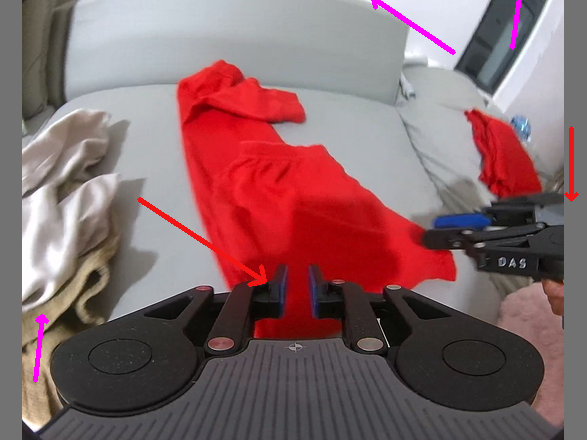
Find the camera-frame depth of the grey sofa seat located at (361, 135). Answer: 0.445 m or so.
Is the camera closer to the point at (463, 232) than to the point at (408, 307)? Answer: No.
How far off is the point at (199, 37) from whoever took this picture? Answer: It's 0.412 m away.
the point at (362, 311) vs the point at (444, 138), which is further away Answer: The point at (444, 138) is more distant.
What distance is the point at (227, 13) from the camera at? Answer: Its depth is about 0.394 m.
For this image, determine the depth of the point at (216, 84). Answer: Maybe 0.399 m.
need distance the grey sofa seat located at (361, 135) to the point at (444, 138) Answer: I get 0.203 m.
